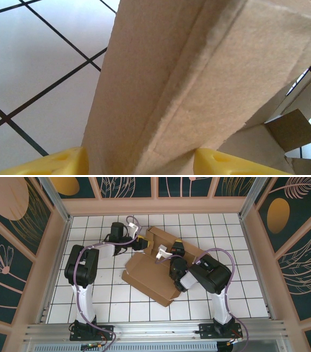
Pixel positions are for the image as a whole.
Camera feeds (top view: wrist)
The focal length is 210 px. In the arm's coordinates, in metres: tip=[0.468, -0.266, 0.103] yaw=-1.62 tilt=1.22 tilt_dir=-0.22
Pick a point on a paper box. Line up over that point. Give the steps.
Paper box: pixel (181, 68)
Spot straight below the gripper: (141, 157)
Offset right in the image ≈ -0.014 m, ignoring height (the point only appears right of the landing spot because of the viewpoint)
Offset up in the image ≈ 0.002 m
Image right, in the arm's axes = (cos(yaw), sin(yaw)) = (cos(-1.62), sin(-1.62)) = (-0.049, -0.999)
Image up, in the arm's axes = (-sin(yaw), cos(yaw)) = (0.999, -0.049)
Move = offset right × image right + offset up × image up = -0.014 × (-0.049, -0.999) + 0.002 × (0.999, -0.049) = (0.003, 0.014) m
Goal = tip + move = (0.468, -0.266) + (0.003, 0.014) = (0.471, -0.252) m
Distance to move = √(0.003² + 0.014²) = 0.014 m
Lined up before moving (within 0.02 m)? 0.014 < 0.02, so yes
